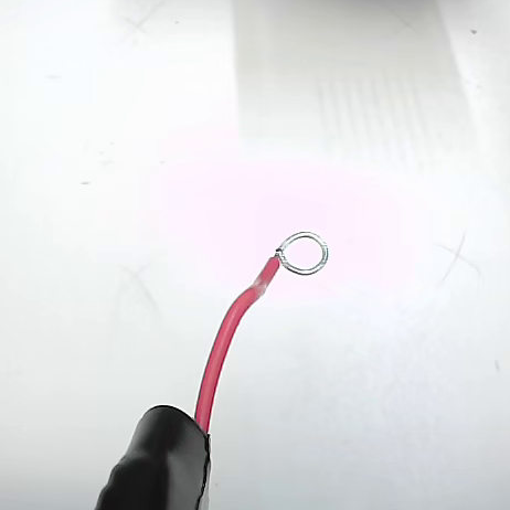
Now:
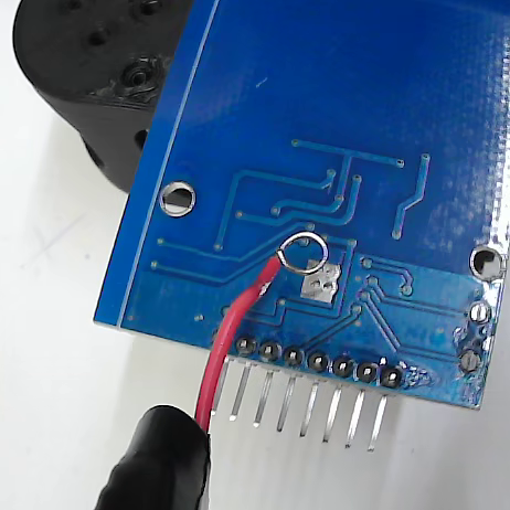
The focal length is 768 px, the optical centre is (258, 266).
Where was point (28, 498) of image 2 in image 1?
[171, 198]
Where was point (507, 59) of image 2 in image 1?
out of view
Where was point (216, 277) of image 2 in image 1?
out of view
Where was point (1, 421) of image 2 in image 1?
[129, 147]
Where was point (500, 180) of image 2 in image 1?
out of view
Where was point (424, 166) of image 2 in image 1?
out of view
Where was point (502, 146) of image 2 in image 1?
out of view
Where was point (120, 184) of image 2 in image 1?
out of view
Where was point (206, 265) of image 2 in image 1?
out of view
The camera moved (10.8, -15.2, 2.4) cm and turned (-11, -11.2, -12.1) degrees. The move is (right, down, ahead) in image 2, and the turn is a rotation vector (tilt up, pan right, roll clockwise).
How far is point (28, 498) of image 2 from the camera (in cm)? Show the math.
Same point in image 1: (171, 198)
Lens distortion: too large to triangulate
Depth ≈ 23.3 cm
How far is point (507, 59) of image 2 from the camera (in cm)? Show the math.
Same point in image 1: out of view, so can't triangulate
Depth ≈ 16.6 cm
